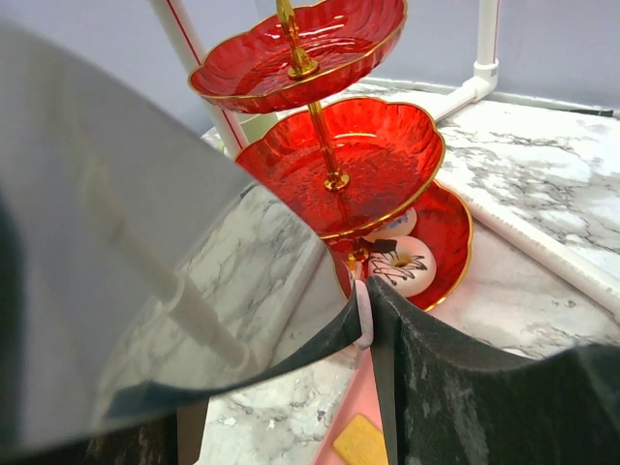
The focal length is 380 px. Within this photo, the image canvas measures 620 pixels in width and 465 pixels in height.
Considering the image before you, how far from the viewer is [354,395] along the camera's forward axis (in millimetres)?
332

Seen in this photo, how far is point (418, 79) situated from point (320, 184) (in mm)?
418

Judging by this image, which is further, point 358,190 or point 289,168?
point 289,168

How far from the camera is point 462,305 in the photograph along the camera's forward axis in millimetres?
365

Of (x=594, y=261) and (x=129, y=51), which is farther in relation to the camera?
(x=129, y=51)

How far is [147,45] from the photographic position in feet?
2.139

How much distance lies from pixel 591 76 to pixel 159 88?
680mm

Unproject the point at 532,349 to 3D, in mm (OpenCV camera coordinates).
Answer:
(188, 98, 322)

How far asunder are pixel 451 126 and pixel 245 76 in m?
0.358

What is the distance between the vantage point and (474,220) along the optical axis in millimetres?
425

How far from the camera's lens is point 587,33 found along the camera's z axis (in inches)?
18.17

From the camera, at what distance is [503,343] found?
331mm

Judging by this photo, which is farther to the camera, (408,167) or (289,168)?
(289,168)

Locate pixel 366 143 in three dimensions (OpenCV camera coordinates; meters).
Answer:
(0.053, -0.091, 0.379)

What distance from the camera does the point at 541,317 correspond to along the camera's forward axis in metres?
0.337

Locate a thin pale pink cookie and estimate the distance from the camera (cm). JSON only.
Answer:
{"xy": [362, 314], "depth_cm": 11.5}

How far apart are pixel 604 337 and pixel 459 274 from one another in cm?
12.5

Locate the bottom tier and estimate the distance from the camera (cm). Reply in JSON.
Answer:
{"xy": [450, 237], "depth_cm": 39.4}

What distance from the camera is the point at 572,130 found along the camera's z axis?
0.480m
